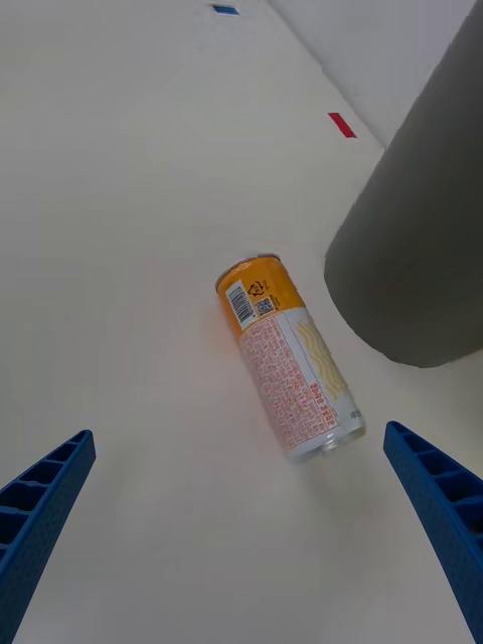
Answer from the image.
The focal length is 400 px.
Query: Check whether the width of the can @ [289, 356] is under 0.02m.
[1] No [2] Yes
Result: 1
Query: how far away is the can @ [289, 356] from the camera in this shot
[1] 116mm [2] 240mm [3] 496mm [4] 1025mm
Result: 2
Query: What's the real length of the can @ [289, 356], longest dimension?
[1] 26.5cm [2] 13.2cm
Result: 2
